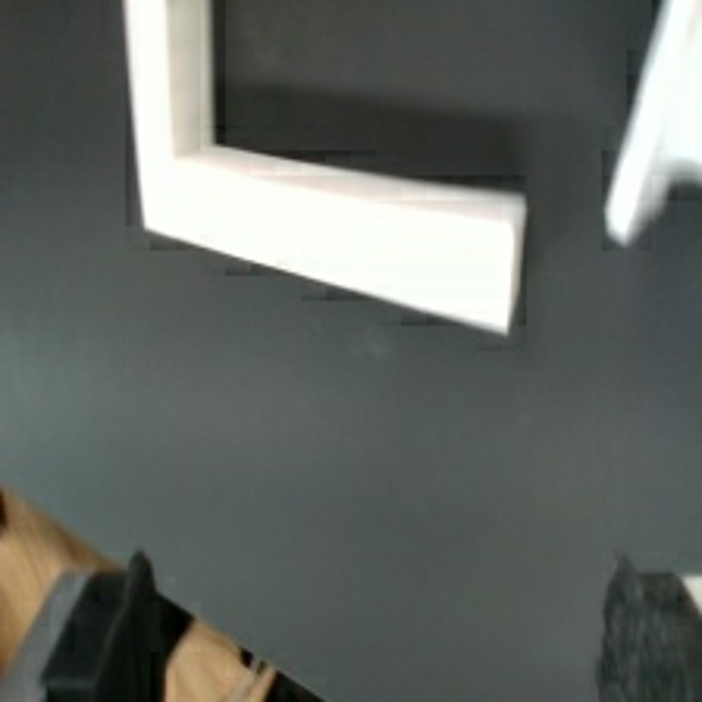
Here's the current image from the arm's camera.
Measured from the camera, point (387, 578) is 26 cm away.
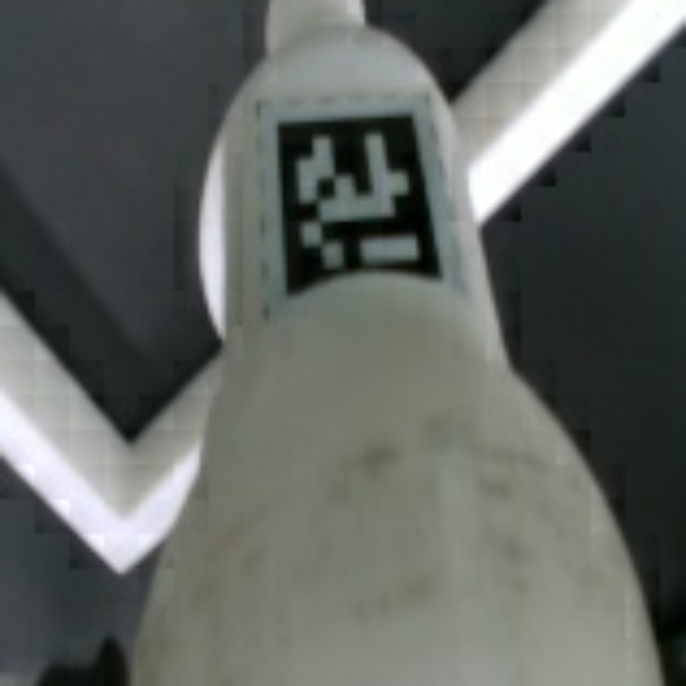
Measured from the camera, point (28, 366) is 34 cm away.
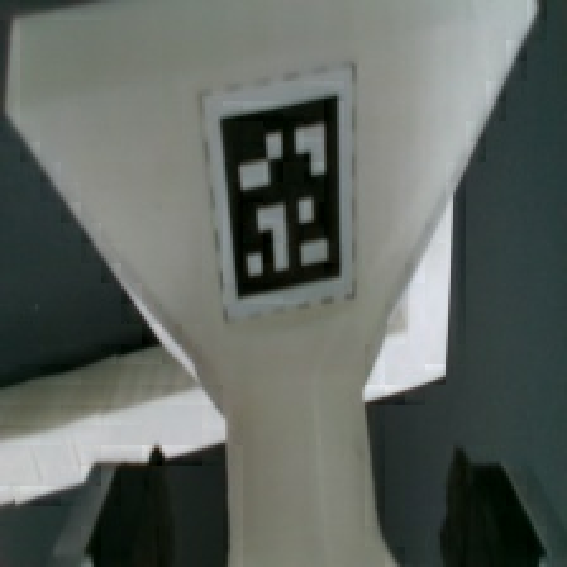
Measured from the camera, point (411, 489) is 26 cm away.
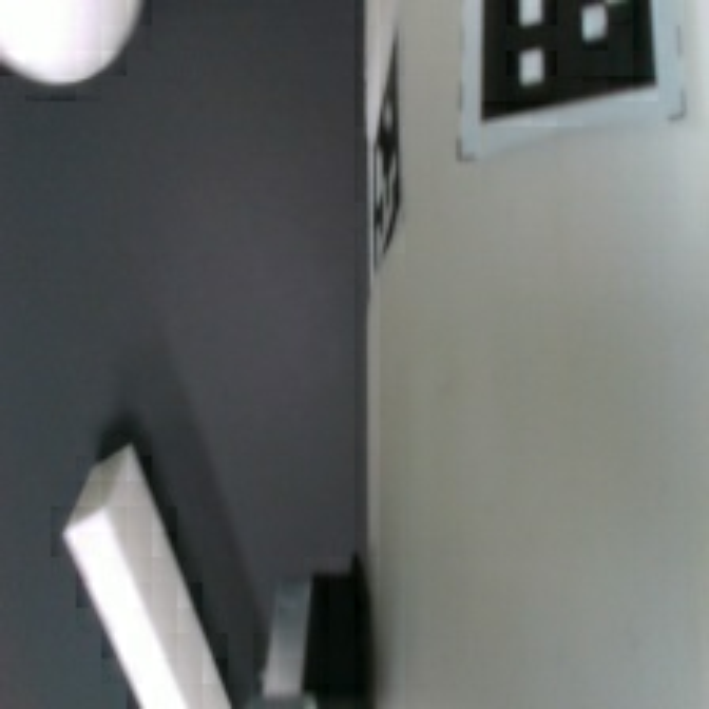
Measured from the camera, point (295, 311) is 23 cm away.
